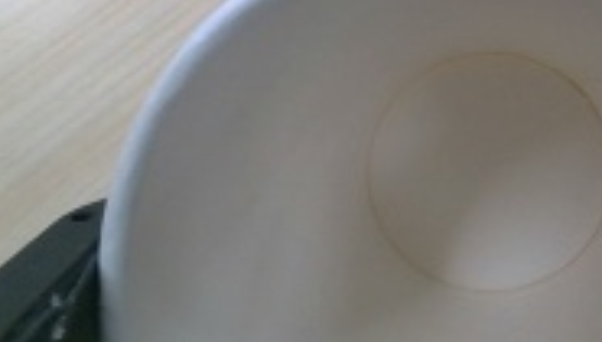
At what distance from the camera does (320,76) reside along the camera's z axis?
0.307ft

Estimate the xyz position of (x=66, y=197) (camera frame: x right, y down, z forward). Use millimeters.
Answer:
(-76, 9, 244)

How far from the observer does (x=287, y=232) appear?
112 mm

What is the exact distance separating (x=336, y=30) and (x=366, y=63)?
1.6 centimetres

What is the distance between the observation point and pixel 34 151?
0.827 feet

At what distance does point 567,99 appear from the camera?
0.13 metres

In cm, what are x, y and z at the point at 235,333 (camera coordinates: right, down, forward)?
(-0.9, 2.2, 9.7)

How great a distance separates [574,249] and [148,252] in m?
0.09

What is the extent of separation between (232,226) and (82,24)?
0.667ft

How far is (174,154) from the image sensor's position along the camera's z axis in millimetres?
80

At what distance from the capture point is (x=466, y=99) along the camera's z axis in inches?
5.32

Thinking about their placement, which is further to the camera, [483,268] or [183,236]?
[483,268]

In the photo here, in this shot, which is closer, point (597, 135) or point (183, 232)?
point (183, 232)

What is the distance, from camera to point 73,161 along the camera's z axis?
250 millimetres

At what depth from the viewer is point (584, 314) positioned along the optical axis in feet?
0.39

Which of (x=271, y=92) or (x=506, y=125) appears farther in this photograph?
(x=506, y=125)

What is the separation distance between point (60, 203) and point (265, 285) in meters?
0.16

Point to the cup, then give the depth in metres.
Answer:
[512, 278], 0.147 metres
